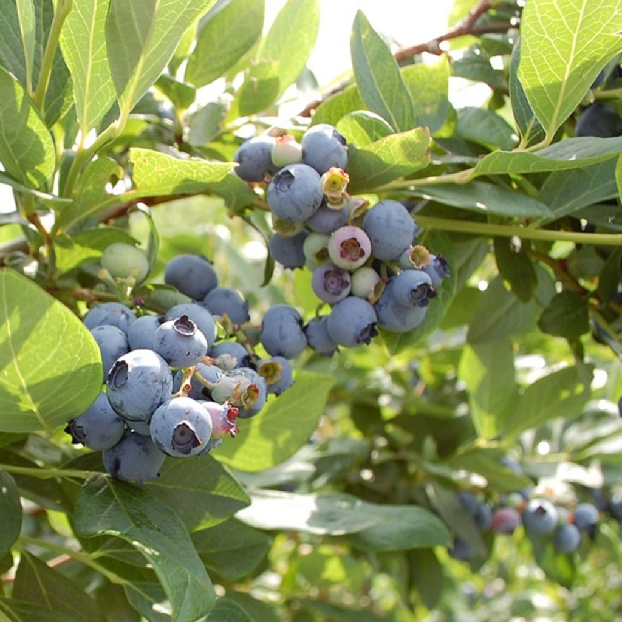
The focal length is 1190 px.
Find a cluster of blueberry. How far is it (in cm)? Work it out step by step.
Position in the image: (178, 369)
Edge pixels: (99, 449), (243, 300)
Span in the image = sqrt((243 - 99)**2 + (449 - 300)**2) = 207 px
True span ~ 4.8 cm
Depth = focal length * true span / span in the image = 1190 * 4.8 / 207 = 27.6 cm
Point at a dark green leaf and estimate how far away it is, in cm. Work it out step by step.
Position in the image: (380, 76)
Edge pixels: (356, 13), (404, 130)
Span in the image = sqrt((404 - 356)**2 + (130 - 13)**2) = 126 px
True span ~ 3.4 cm
Depth = focal length * true span / span in the image = 1190 * 3.4 / 126 = 32.1 cm
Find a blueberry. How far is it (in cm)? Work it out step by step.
Position in the image: (138, 384)
Edge pixels: (123, 417), (154, 352)
Span in the image = sqrt((154 - 123)**2 + (417 - 352)**2) = 72 px
True span ~ 1.6 cm
Depth = focal length * true span / span in the image = 1190 * 1.6 / 72 = 26.4 cm
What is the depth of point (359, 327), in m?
0.31
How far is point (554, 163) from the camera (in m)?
0.29
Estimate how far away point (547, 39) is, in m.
0.29
